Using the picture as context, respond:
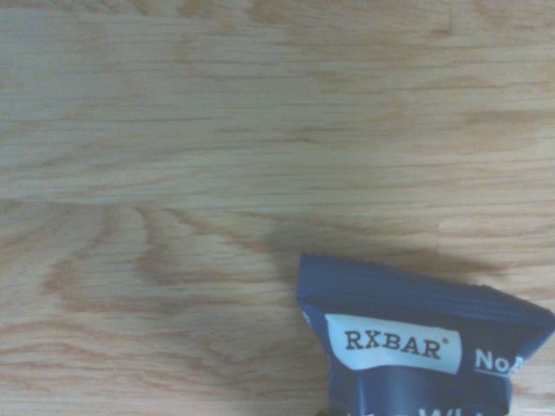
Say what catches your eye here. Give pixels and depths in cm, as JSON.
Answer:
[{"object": "protein bar", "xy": [415, 347], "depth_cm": 12.4}]

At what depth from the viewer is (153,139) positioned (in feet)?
0.483

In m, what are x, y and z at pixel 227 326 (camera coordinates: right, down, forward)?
(-0.014, 0.035, 0.150)

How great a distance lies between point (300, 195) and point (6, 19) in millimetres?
94

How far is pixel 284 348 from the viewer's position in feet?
0.494

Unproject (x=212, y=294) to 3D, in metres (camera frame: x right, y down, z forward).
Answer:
(-0.019, 0.026, 0.149)

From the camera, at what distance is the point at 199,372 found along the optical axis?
150 millimetres

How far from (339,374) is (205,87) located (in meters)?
0.085

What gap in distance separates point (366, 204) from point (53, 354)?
0.319ft

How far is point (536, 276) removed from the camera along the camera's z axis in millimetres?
152

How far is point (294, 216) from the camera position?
0.490 feet

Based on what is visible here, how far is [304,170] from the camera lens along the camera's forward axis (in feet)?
0.489

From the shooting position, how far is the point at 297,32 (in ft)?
0.484

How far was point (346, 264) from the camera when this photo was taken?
0.446ft
